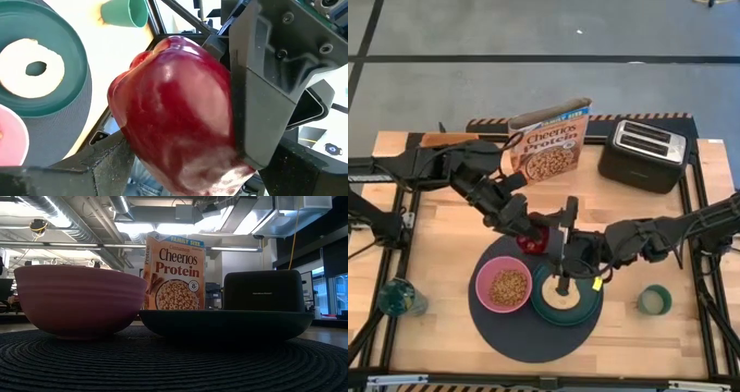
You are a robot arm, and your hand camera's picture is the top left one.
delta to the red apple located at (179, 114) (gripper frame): 1 cm to the left, 3 cm up, 3 cm back
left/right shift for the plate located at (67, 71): 24 cm to the left
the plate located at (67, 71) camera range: 37 cm
